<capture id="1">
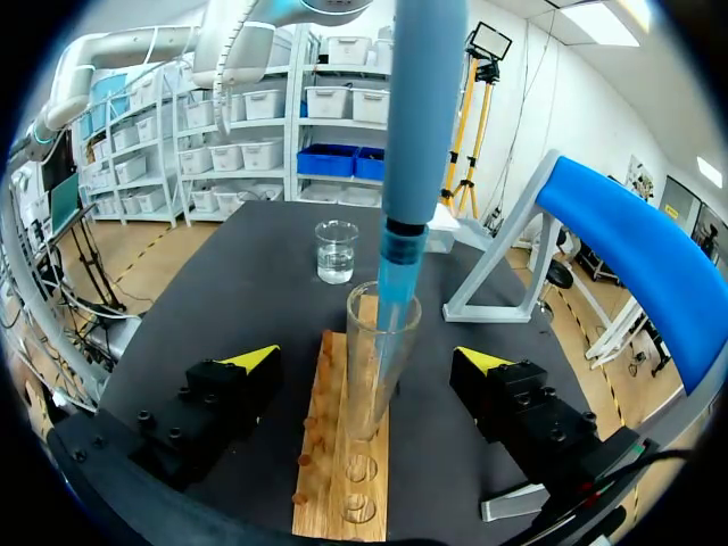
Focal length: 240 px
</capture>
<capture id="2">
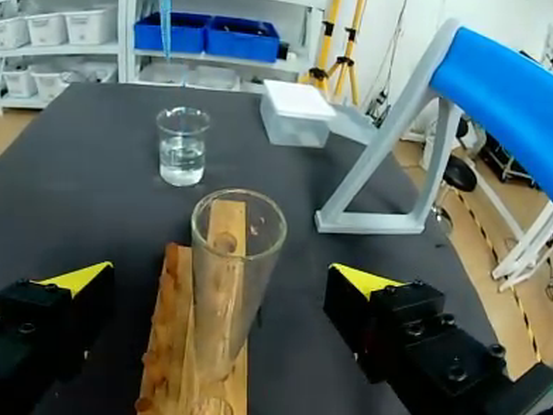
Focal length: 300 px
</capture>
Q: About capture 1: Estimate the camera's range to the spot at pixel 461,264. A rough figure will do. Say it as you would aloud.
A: Forty-seven centimetres
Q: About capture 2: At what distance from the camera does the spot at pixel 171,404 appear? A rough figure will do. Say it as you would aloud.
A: Seventeen centimetres
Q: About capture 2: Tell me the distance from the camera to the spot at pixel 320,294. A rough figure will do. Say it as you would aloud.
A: Thirty centimetres
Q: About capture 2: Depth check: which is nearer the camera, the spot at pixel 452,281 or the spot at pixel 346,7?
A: The spot at pixel 452,281
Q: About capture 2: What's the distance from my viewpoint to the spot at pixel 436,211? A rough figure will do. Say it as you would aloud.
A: One hundred seventy-two centimetres
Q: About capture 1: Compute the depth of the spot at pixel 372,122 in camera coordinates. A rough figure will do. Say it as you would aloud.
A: One hundred forty-one centimetres
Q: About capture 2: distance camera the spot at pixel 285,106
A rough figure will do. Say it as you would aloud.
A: Forty-five centimetres
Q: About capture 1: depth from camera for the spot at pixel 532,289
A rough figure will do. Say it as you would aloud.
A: Thirty-one centimetres
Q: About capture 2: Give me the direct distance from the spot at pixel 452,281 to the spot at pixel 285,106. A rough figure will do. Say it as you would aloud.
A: Thirty-six centimetres
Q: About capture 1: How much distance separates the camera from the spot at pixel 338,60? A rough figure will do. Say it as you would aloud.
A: One hundred seventeen centimetres
